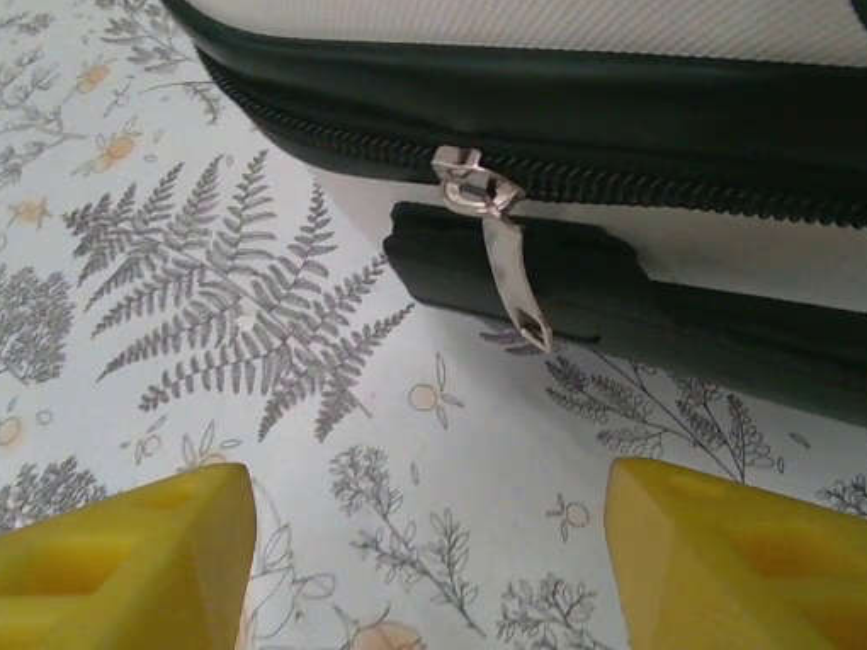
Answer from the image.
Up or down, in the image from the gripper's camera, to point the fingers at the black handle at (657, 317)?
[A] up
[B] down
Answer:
[A]
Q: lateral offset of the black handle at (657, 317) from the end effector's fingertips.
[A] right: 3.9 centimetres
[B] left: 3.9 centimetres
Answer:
[A]
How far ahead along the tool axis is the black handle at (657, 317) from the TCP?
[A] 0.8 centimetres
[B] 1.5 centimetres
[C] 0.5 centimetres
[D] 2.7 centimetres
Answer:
[D]
